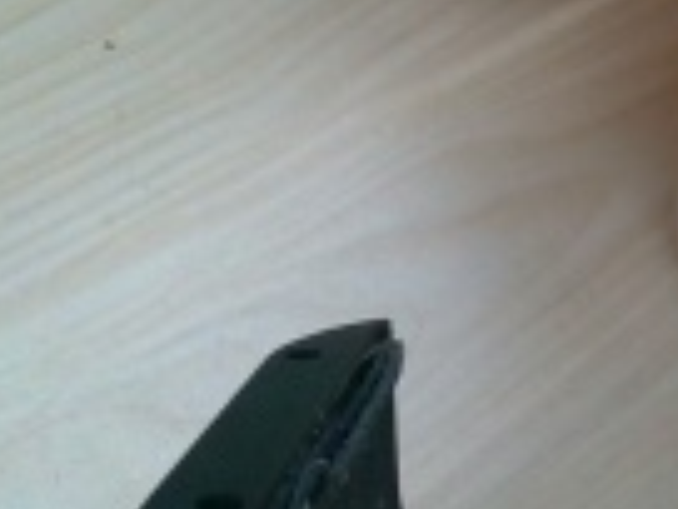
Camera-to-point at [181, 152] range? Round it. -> 0.27 meters
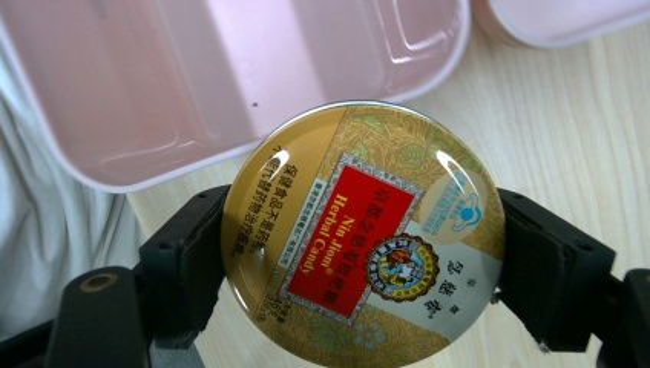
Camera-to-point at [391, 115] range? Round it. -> 0.07 meters
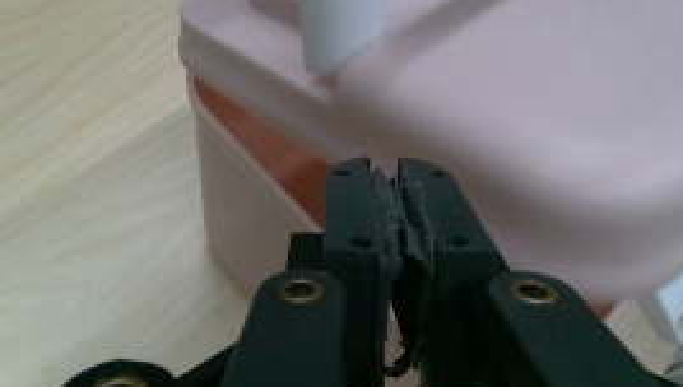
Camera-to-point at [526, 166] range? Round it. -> 0.12 meters
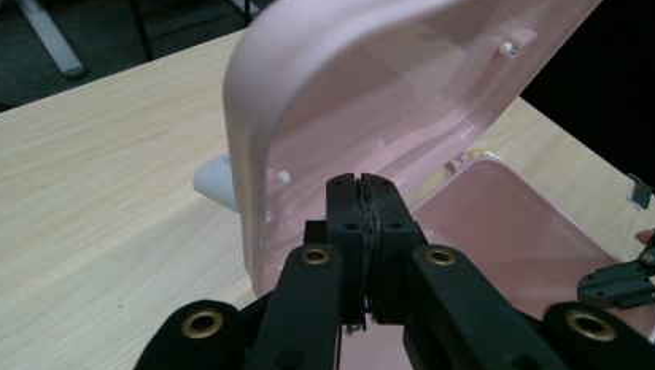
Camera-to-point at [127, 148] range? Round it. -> 0.37 meters
